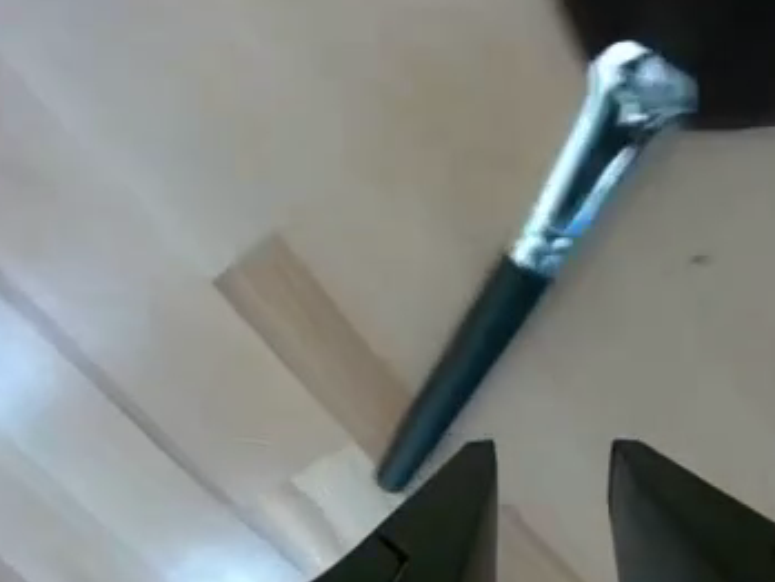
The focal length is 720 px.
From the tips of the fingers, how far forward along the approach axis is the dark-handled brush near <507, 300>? It's 2.5 inches.
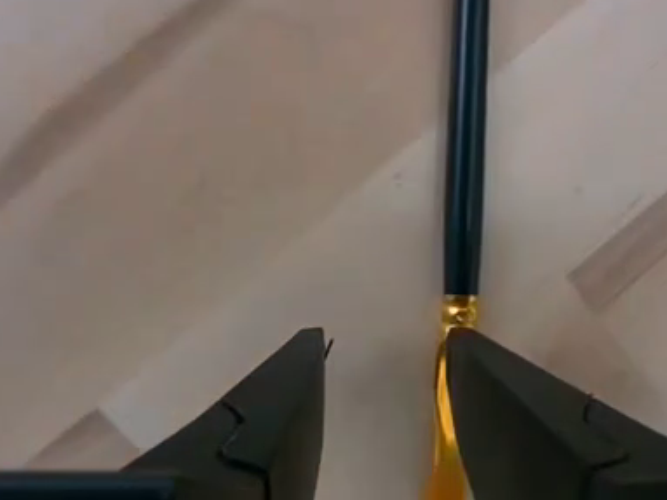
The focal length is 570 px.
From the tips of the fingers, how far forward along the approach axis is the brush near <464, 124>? It's 0.9 inches.
